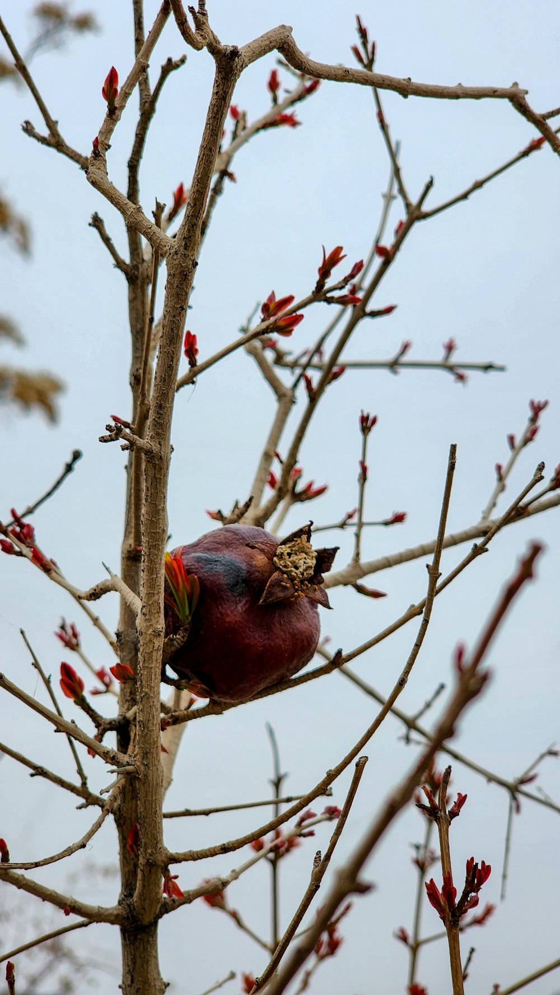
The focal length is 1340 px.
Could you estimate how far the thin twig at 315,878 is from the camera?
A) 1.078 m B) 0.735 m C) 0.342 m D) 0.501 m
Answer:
D
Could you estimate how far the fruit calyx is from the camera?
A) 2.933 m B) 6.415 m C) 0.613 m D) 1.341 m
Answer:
C
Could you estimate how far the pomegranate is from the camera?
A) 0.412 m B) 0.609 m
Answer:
B
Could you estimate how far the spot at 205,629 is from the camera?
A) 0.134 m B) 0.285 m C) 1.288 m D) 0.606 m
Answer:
D
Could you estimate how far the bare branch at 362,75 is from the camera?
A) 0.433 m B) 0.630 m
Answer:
B
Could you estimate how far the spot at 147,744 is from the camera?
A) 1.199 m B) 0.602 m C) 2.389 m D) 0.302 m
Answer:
B
